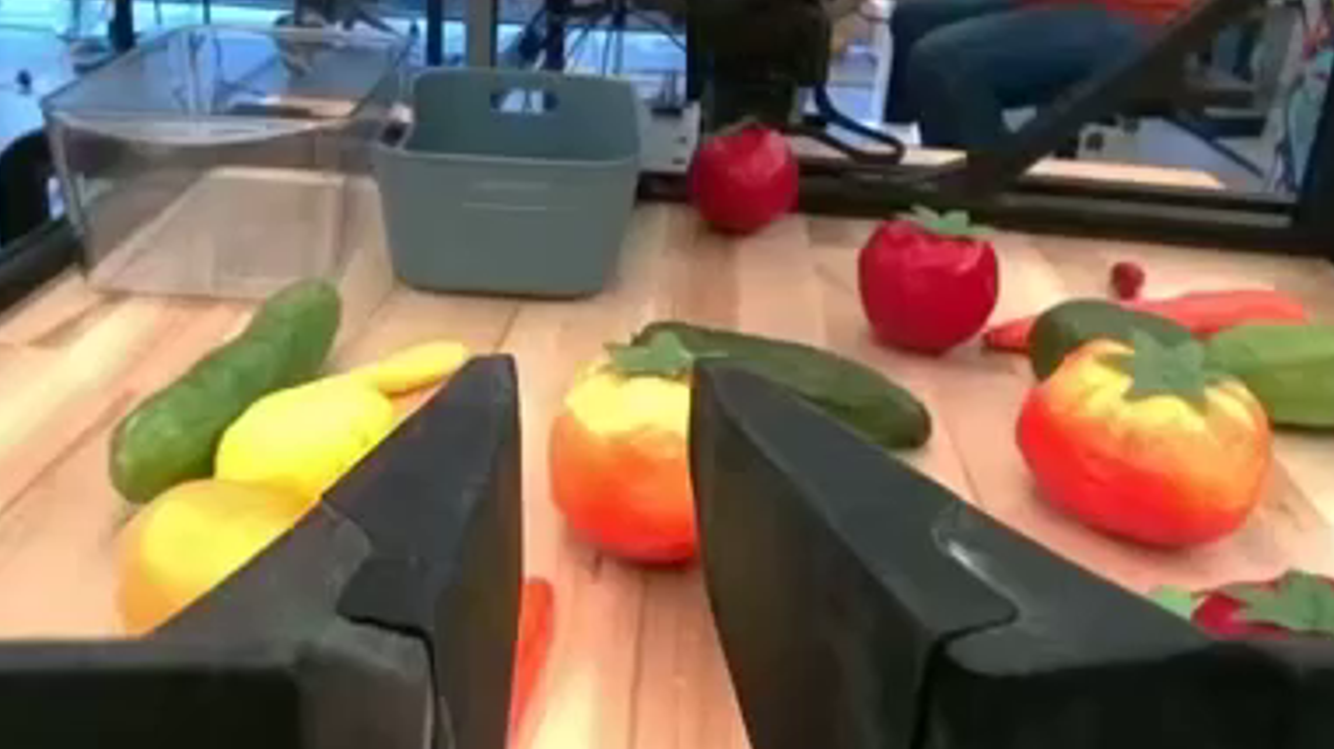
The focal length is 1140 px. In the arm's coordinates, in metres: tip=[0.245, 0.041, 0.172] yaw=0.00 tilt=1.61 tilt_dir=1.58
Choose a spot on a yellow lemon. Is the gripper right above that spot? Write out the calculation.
Yellow lemon: at (215, 523)
Spot straight below the gripper: below the picture
Offset right in the picture: about -0.085 m
Offset up in the picture: about 0.178 m
Picture right, in the arm's axes = (cos(yaw), sin(yaw)) = (cos(0.00), sin(0.00)) = (1.000, 0.000)
Picture up, in the arm's axes = (-sin(yaw), cos(yaw)) = (0.000, 1.000)
Move = offset right * picture right + offset up * picture up = -0.085 * (1.000, 0.000) + 0.178 * (0.000, 1.000) = (-0.085, 0.178) m
New position = tip + move = (0.245, 0.041) + (-0.085, 0.178) = (0.160, 0.219) m
Distance to move = sqrt((-0.085)^2 + 0.178^2) = 0.197 m
Lined up (within 0.02 m)? 0.197 >= 0.02, so no
